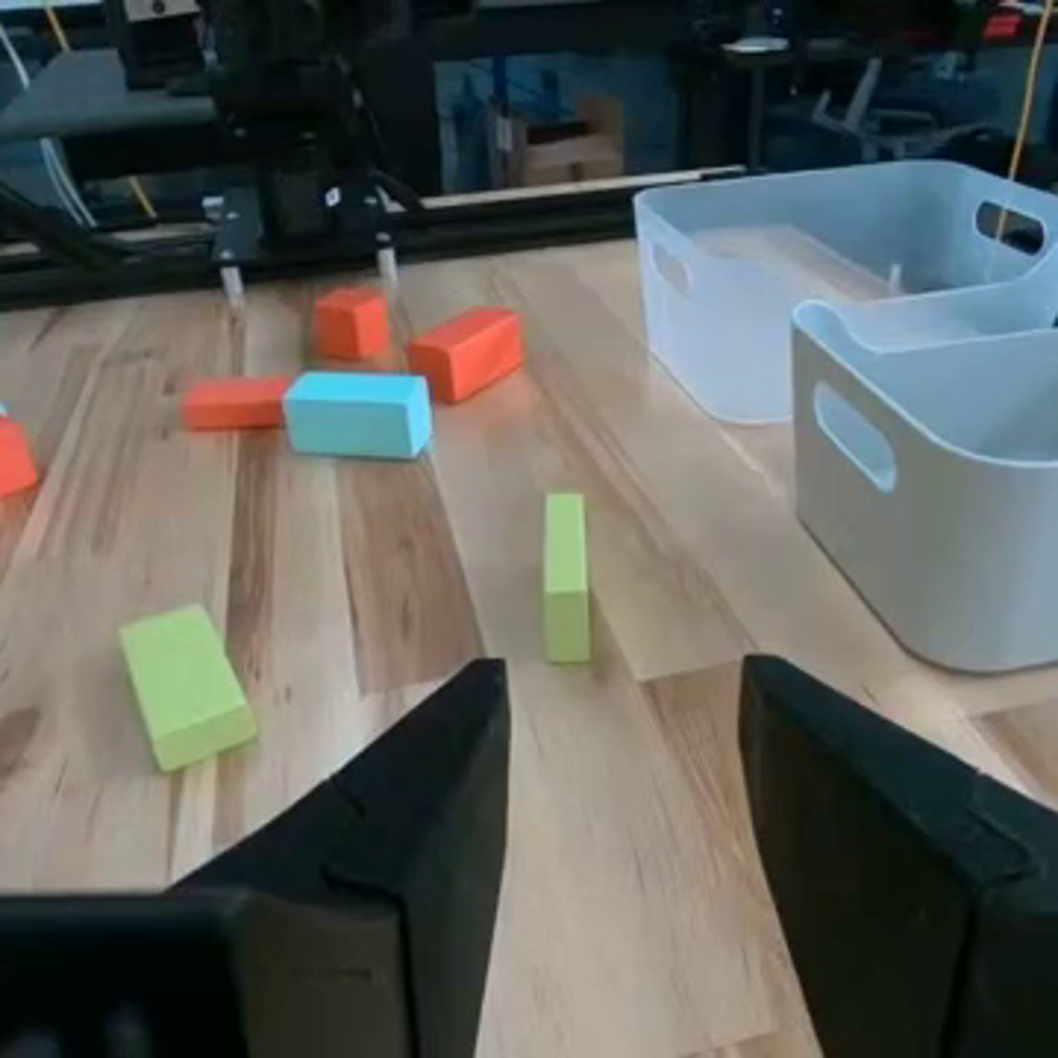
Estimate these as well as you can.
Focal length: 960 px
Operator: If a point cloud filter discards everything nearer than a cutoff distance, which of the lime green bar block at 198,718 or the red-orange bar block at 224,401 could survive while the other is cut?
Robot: the red-orange bar block
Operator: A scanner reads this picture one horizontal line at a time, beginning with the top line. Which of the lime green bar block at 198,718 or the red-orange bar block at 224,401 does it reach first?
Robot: the red-orange bar block
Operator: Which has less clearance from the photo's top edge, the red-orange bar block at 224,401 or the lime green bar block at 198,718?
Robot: the red-orange bar block
